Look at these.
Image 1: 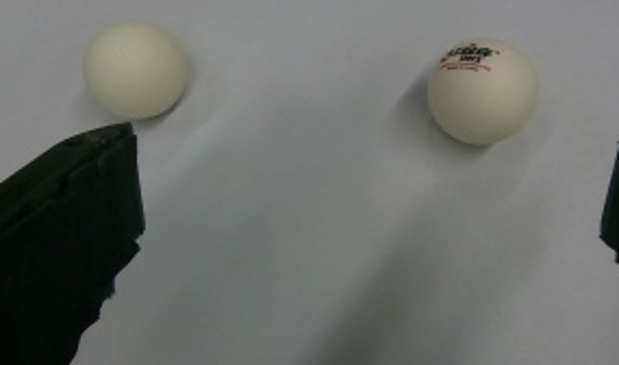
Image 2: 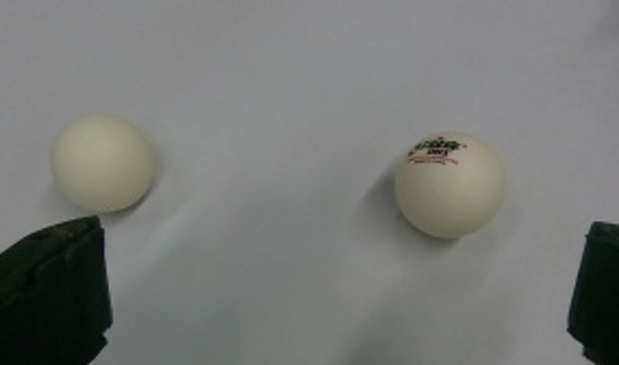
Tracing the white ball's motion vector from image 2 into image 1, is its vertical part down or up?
up
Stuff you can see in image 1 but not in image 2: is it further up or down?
down
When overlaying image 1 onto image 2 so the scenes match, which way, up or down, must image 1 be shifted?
down
